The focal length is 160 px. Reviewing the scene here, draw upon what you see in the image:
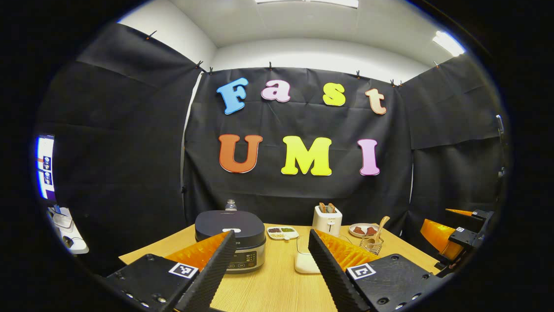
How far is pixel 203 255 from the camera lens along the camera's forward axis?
0.276ft

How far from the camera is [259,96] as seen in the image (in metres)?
1.092

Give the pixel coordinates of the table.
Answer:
[275, 295]

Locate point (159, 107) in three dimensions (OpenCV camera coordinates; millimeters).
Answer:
(-789, -386, 788)

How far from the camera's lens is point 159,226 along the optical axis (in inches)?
29.59

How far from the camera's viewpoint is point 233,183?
3.286ft

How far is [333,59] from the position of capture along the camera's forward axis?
3.690ft

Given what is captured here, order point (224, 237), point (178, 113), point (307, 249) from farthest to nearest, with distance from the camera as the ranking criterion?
point (178, 113)
point (307, 249)
point (224, 237)

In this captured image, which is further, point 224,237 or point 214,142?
point 214,142

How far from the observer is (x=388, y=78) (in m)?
0.982

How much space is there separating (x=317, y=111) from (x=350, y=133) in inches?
11.38

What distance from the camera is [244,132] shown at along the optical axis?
1.059 meters

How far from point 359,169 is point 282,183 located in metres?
0.520

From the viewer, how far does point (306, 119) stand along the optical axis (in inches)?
41.32

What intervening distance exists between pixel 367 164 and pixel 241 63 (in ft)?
4.574

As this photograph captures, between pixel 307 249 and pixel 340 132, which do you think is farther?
pixel 340 132

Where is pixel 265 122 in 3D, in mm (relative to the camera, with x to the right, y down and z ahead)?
(-79, -262, 1067)

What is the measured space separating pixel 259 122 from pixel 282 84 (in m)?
0.389
